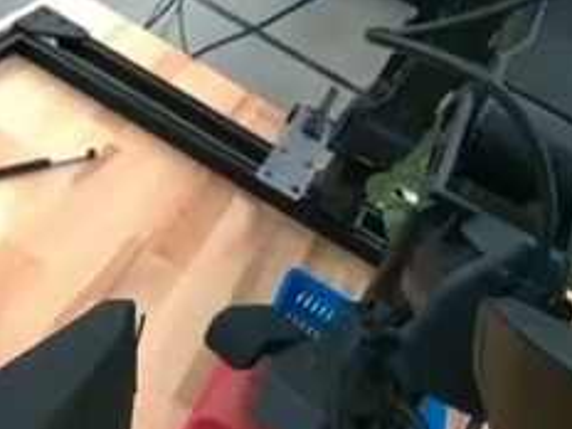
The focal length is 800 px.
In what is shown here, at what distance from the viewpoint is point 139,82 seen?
0.844m

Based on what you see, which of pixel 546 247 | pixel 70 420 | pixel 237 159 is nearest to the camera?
pixel 70 420

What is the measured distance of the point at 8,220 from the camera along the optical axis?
0.635 m

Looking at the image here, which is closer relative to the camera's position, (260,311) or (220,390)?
(260,311)

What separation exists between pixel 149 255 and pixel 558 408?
2.008 ft

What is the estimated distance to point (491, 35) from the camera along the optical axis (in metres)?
0.613

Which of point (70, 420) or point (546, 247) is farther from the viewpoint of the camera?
point (546, 247)

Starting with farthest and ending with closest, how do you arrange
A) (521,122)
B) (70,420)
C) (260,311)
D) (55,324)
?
(55,324) > (260,311) > (521,122) > (70,420)

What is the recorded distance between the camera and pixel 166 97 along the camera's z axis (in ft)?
2.775

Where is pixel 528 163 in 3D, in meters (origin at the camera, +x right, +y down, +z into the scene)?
(0.115, -0.024, 0.387)

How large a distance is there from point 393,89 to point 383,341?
13.79 inches

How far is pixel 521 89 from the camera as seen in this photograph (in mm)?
401

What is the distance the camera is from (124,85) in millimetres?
831

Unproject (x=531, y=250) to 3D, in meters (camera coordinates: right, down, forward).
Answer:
(0.100, 0.014, 0.334)

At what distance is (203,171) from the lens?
0.805m

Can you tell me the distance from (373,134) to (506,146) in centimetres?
33.4

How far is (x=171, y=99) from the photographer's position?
84.6 centimetres

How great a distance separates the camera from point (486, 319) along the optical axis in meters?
0.111

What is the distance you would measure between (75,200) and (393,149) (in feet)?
0.937

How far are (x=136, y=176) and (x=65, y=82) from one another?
0.473 feet

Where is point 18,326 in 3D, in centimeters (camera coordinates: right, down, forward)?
(-19.3, 8.0, 56.6)

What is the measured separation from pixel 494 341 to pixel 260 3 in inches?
126.40

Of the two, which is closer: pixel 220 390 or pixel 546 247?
pixel 546 247
